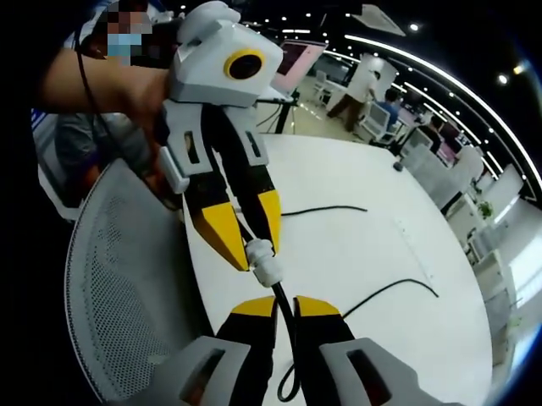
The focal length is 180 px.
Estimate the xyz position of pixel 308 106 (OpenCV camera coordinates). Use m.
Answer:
(0.678, -2.331, 3.529)

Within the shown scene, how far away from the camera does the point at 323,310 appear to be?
0.081 metres

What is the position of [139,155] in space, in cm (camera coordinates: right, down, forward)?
(-52.3, -20.7, 49.9)

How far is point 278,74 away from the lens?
0.545m

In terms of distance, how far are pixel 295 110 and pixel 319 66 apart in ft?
9.240

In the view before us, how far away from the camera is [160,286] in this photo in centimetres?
21.2

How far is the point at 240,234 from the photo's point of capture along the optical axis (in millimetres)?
113

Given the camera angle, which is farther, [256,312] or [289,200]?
[289,200]

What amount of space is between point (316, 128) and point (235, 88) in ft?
9.948

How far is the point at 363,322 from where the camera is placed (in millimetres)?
281

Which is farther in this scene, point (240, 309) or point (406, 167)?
point (406, 167)

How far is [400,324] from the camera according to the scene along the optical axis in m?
0.287

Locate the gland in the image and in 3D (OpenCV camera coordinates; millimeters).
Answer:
[264,264], at (-9, 35, 113)

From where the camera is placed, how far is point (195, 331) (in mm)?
207

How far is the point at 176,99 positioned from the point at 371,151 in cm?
101.3

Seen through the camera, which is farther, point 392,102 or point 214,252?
point 392,102

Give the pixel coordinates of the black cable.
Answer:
(392, 285)

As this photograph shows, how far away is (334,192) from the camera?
1.681ft

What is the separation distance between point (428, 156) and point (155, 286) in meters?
1.484
